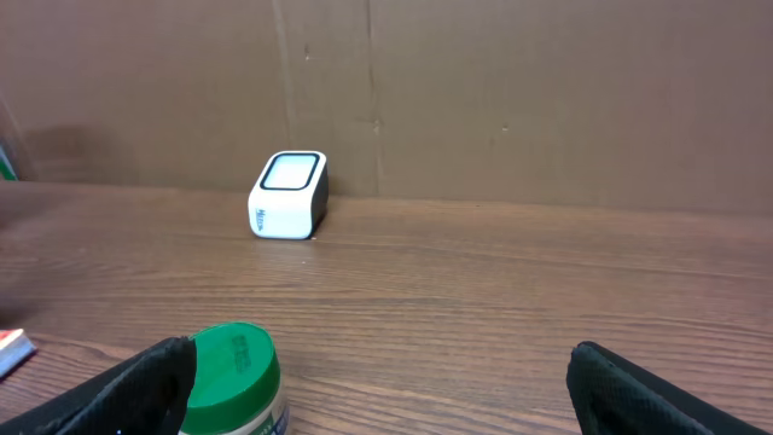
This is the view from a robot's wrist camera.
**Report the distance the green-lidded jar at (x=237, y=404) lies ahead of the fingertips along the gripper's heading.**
78 millimetres

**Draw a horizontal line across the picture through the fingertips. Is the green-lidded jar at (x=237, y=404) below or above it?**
below

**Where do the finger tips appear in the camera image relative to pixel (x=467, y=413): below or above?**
above

